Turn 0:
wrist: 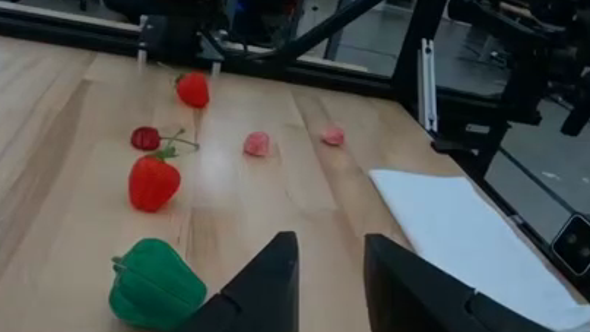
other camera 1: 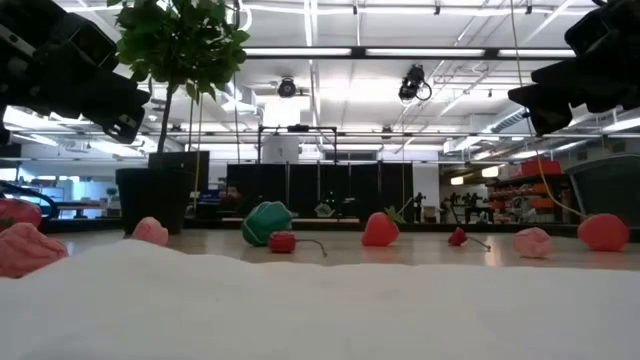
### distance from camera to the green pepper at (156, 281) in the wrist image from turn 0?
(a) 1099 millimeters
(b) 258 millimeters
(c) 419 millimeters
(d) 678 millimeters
b

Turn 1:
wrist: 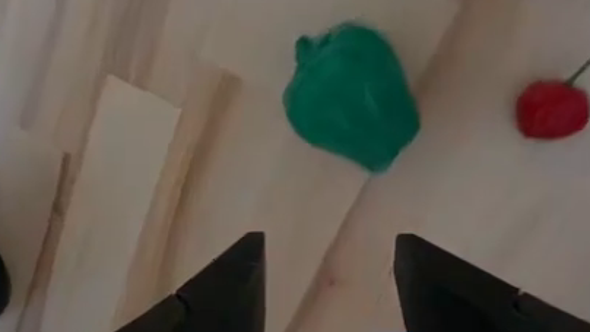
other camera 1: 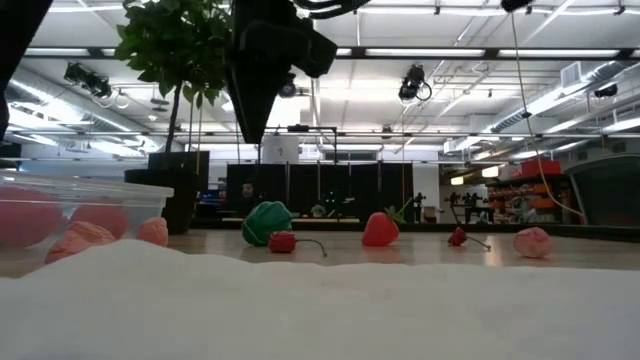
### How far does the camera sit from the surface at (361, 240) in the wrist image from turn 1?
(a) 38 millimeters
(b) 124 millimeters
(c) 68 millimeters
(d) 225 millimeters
d

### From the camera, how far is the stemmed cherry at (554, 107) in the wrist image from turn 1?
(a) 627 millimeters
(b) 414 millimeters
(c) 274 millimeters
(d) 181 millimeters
d

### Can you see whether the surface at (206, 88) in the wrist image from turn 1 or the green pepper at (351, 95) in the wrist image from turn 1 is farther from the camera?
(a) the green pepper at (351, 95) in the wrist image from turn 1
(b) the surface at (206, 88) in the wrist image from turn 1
b

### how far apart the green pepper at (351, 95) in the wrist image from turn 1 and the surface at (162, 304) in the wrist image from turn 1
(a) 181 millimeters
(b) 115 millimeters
b

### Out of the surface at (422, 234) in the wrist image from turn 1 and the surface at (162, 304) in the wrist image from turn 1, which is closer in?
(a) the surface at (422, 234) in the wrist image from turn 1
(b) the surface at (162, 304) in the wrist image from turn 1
b

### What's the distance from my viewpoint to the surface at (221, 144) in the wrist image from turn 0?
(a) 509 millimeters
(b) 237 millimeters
a

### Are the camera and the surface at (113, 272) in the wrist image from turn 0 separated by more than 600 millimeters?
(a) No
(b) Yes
a

